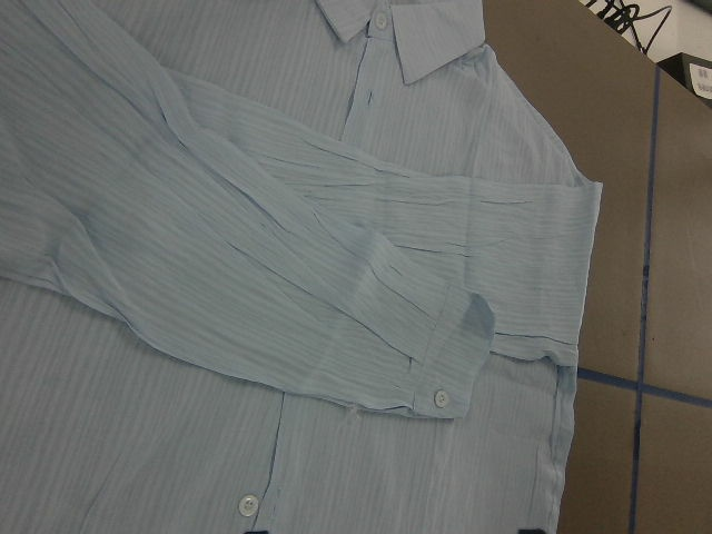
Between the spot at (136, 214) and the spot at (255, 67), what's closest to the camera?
spot at (136, 214)

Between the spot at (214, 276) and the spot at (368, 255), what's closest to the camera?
spot at (214, 276)

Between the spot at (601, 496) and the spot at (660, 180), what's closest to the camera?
spot at (601, 496)

